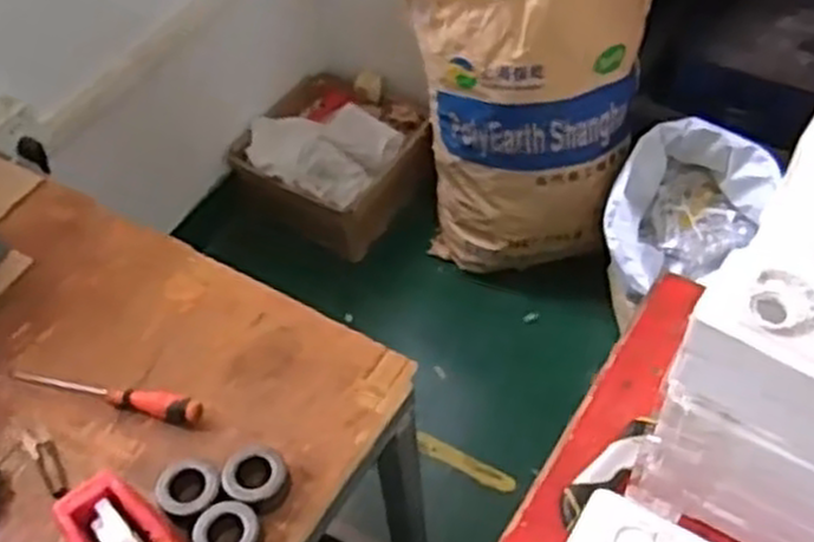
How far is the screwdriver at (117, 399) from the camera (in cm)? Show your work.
Edges: (17, 372), (199, 424)
Actual size across the view ~ 20.1 cm
Size in the image = sqrt((199 - 17)**2 + (424 - 372)**2) = 189 px
Focal length ~ 880 px
Depth = focal length * actual size / size in the image = 880 * 20.1 / 189 = 93.6 cm
